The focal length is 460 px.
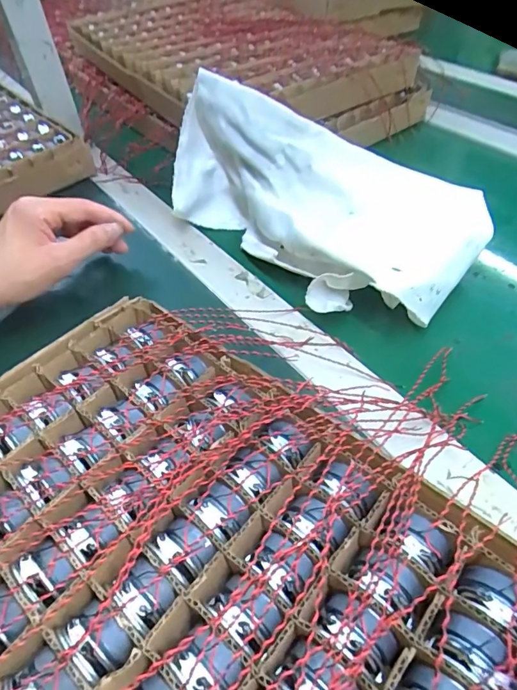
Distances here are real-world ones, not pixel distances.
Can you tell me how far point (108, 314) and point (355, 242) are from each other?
19.5 cm

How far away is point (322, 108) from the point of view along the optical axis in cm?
49.2

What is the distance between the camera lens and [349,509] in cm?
22.9

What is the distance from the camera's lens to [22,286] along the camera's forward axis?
1.200 ft

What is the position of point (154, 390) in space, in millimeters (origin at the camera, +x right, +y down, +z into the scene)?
(-66, 29, 292)

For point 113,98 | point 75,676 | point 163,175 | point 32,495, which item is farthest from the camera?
point 113,98

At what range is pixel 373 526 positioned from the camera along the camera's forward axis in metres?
0.23

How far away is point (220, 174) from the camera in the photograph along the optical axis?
0.46 metres

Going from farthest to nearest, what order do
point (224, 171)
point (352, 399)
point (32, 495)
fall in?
point (224, 171) → point (352, 399) → point (32, 495)

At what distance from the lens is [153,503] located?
0.24m

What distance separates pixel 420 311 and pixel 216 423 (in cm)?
17.2

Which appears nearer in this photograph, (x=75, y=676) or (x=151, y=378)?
(x=75, y=676)

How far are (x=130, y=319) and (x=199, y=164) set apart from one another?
200 mm

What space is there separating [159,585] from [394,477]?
128mm

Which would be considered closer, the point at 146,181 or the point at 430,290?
the point at 430,290

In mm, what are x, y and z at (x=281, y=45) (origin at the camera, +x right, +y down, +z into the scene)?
(28, -357, 549)

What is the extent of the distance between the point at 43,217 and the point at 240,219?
7.37 inches

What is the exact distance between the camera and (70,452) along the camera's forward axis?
0.26 metres

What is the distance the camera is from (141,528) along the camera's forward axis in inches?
8.99

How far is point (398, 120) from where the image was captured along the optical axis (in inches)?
21.13

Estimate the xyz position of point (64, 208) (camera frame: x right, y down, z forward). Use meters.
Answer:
(-0.156, -0.110, 0.372)

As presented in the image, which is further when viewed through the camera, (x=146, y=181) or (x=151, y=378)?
(x=146, y=181)

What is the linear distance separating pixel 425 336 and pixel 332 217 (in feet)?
0.40
